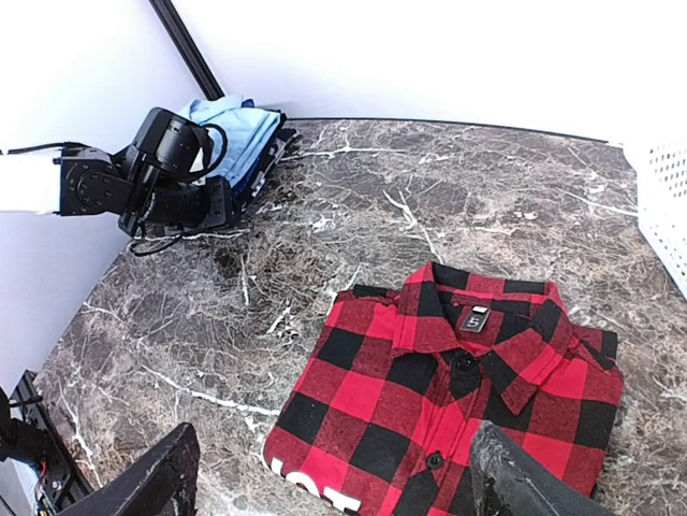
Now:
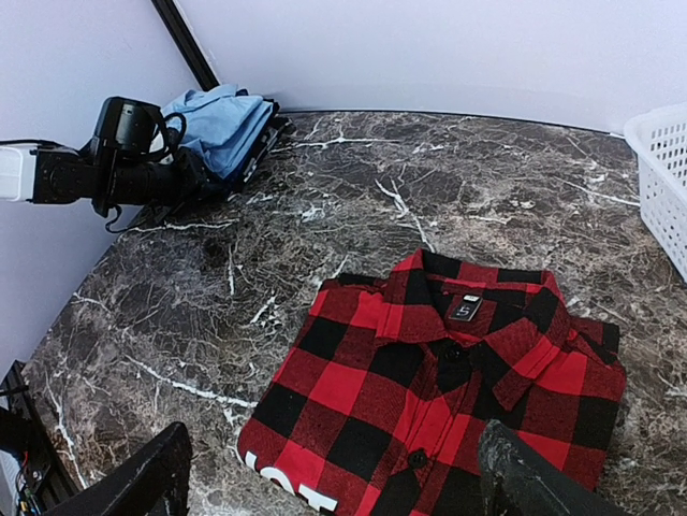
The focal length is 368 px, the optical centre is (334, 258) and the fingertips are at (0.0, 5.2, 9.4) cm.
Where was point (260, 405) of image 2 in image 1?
[283, 414]
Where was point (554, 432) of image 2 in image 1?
[558, 433]
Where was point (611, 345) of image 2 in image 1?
[609, 352]
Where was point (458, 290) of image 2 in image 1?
[468, 302]
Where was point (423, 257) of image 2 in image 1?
[433, 269]
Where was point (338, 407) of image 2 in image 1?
[359, 415]
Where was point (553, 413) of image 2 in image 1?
[557, 416]
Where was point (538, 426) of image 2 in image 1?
[543, 428]
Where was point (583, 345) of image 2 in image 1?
[584, 352]
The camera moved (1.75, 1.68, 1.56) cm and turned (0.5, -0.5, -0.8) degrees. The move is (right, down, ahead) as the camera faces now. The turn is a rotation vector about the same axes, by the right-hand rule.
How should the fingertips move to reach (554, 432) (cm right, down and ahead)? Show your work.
In image 1: (558, 433)
Lens distortion: too large to triangulate
Estimated depth ≈ 19.8 cm
Right of the camera ≈ 14.9 cm
Down from the camera ≈ 11.7 cm
From the fingertips = (right, down, depth) − fingertips = (14.9, 11.7, 19.8) − (0.0, 5.2, 9.4) = (14.9, 6.5, 10.4) cm
Between the fingers? no
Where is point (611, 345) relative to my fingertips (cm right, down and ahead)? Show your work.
In image 1: (609, 352)
Lens distortion: too large to triangulate
Estimated depth ≈ 23.0 cm
Right of the camera ≈ 22.1 cm
Down from the camera ≈ 6.9 cm
From the fingertips = (right, down, depth) − fingertips = (22.1, 6.9, 23.0) − (0.0, 5.2, 9.4) = (22.1, 1.7, 13.6) cm
Between the fingers? no
